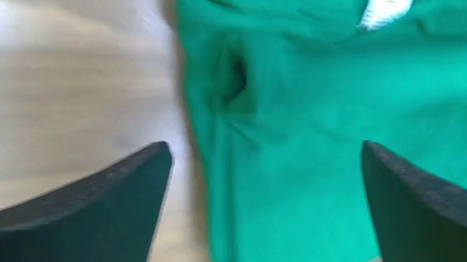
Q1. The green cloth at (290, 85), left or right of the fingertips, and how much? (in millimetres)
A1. Right: 13 millimetres.

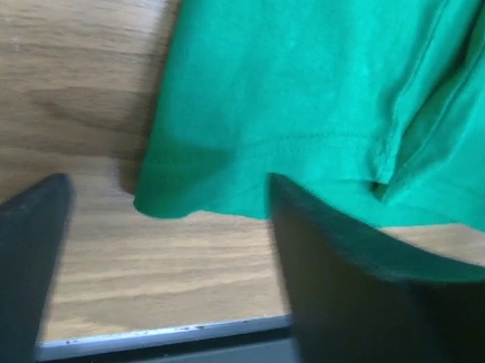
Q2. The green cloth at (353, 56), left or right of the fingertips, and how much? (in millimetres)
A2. Right: 73 millimetres.

